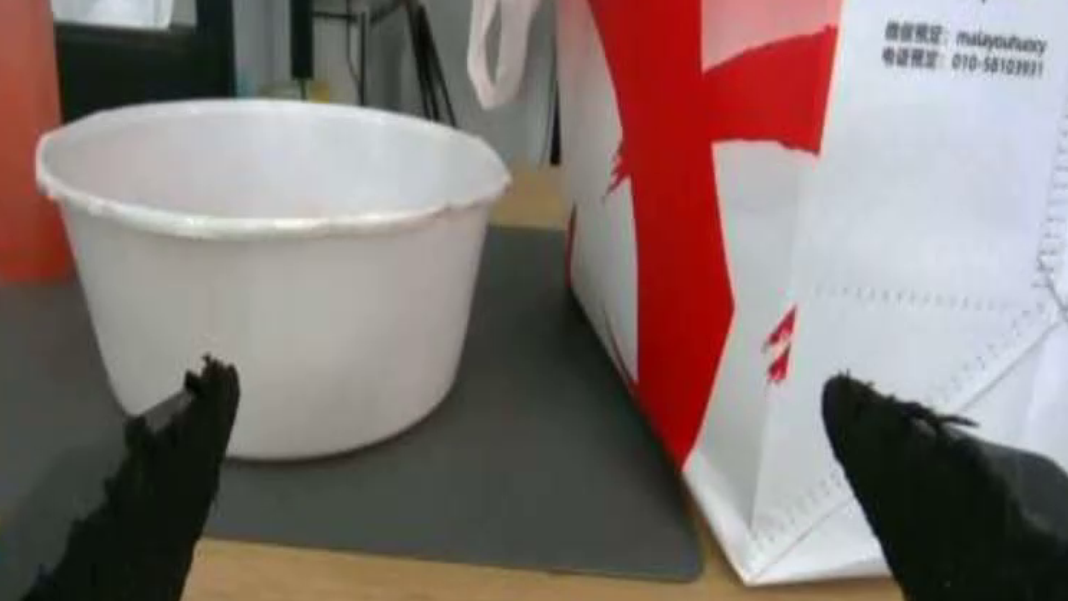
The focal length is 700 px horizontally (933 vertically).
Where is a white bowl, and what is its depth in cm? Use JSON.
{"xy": [296, 242], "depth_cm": 27.9}
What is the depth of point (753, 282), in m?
0.26
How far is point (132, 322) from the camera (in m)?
0.31
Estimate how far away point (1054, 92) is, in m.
0.24
